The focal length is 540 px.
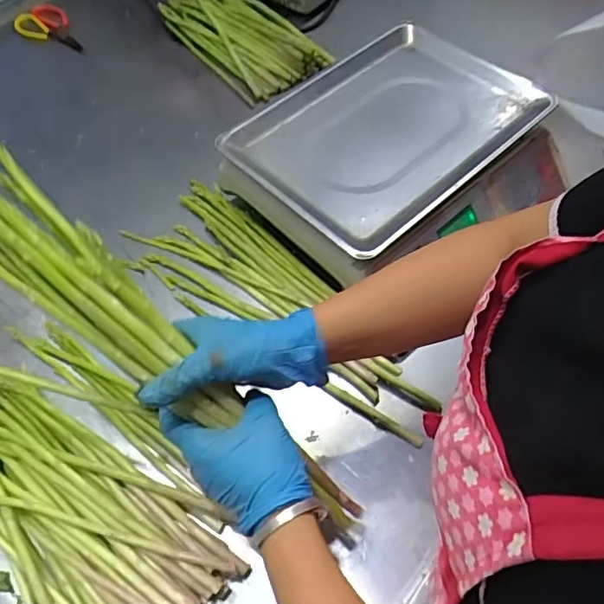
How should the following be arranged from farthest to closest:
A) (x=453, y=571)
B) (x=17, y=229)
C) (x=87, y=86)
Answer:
(x=87, y=86) > (x=17, y=229) > (x=453, y=571)

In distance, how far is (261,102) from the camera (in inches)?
32.25

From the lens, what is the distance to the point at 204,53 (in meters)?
0.905

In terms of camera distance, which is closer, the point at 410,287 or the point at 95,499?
the point at 410,287

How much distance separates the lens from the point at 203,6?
926 mm

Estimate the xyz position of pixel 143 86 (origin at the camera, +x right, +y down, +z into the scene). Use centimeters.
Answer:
(-23.8, -32.3, 81.5)

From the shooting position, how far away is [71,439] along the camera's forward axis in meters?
0.518

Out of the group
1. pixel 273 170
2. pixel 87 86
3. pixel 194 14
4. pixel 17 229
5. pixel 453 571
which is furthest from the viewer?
pixel 194 14

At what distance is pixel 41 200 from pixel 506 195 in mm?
487

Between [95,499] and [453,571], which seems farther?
[95,499]

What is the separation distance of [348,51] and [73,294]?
801mm

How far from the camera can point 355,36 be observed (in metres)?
0.990

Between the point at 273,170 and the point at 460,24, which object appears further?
the point at 460,24

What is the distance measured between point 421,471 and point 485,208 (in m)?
0.300

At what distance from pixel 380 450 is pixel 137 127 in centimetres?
57.8

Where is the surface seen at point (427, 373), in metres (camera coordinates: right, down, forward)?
(0.128, 0.072, 0.551)

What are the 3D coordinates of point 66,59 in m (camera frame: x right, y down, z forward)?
(-0.372, -0.383, 0.857)

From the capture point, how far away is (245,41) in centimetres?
87.1

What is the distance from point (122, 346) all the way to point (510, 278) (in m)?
0.265

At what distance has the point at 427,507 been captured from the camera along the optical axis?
507 mm

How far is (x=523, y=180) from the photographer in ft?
2.080

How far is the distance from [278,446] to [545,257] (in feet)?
0.716

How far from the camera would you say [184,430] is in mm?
398
